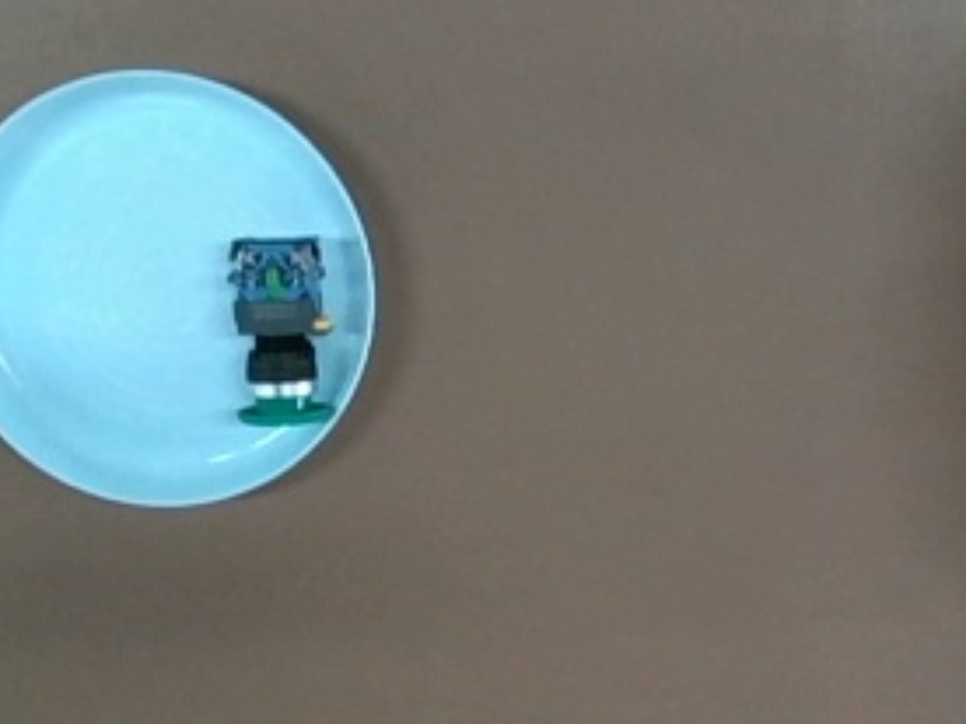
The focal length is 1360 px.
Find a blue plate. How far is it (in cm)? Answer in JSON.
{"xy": [96, 351], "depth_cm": 58.8}
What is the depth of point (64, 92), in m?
0.552
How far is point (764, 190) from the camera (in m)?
0.577
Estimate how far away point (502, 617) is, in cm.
61.3
